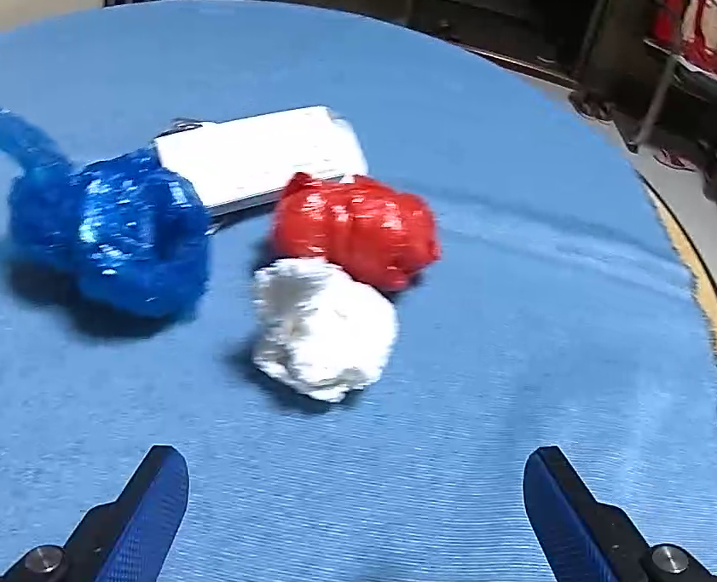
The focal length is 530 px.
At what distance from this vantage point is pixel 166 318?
0.226m

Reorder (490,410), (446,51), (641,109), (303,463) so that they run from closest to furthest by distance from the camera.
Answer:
(303,463)
(490,410)
(446,51)
(641,109)

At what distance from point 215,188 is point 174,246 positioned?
0.064 metres

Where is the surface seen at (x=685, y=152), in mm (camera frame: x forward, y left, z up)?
(2091, -1555, 676)

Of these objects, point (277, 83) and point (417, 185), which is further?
point (277, 83)

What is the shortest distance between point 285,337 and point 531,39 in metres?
3.339

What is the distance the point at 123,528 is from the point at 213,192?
7.98 inches

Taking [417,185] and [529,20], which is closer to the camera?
[417,185]

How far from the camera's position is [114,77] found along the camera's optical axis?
1.337 feet

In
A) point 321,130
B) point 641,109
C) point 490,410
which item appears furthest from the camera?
point 641,109

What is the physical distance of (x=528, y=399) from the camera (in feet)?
0.727

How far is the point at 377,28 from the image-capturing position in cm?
58.0

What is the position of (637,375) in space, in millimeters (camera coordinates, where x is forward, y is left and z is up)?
(240, -144, -42)

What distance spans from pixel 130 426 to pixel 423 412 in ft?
0.387

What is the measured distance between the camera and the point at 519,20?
3204mm

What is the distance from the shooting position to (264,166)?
10.69 inches

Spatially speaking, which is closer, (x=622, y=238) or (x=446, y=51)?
(x=622, y=238)

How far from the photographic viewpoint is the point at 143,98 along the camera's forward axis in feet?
1.252

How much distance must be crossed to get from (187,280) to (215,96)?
240 millimetres

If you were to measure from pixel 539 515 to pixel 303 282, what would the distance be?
0.117 meters

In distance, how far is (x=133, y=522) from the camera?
8.0 centimetres

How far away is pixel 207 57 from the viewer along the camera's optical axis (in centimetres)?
45.5

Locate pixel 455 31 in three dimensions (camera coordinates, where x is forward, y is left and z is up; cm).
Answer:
(265.8, -54.7, 146.1)
